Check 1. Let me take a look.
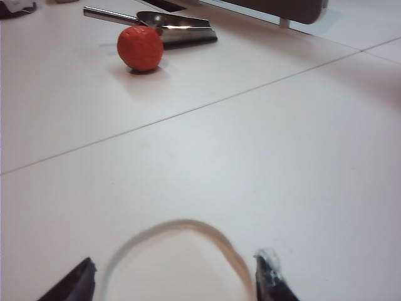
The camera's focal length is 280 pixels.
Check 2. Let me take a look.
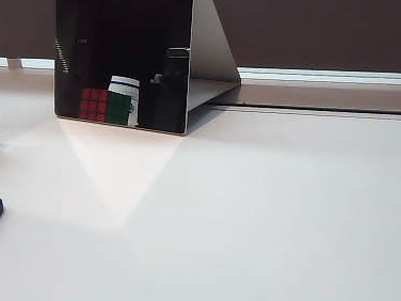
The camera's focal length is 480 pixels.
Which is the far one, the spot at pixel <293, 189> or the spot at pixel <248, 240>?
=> The spot at pixel <293, 189>
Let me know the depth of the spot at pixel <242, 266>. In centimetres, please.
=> 37.5 centimetres
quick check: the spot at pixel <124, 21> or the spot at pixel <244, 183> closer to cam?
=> The spot at pixel <244, 183>
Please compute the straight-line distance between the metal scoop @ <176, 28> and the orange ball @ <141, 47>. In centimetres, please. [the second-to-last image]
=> 14.3 centimetres
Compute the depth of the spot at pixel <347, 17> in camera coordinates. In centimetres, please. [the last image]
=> 71.5 centimetres
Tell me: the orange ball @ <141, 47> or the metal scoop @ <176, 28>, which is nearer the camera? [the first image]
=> The orange ball
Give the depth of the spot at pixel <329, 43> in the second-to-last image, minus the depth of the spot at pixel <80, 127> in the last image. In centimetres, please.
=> -8.7 centimetres
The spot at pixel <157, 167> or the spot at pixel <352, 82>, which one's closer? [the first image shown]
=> The spot at pixel <157, 167>
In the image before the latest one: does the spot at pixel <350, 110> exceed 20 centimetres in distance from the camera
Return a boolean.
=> True
